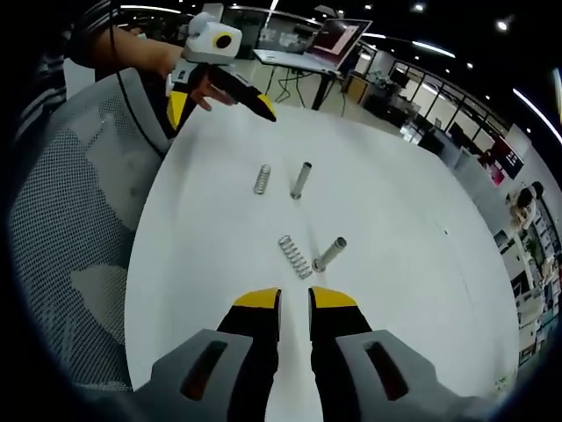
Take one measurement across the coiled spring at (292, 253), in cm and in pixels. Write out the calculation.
Real span ≈ 5.3 cm
Edges: (282, 237), (307, 276)
Apparent span = √((307 - 282)² + (276 - 237)²) = 46 px
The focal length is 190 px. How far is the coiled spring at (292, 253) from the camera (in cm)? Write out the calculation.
Depth = focal length · real span / apparent span = 190 · 5.3 / 46 = 21.9 cm
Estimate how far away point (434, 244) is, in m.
0.291
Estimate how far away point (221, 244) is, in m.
0.193
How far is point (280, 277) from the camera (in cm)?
18.7
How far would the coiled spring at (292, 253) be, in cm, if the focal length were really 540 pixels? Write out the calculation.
Depth = focal length · real span / apparent span = 540 · 5.3 / 46 = 62.2 cm
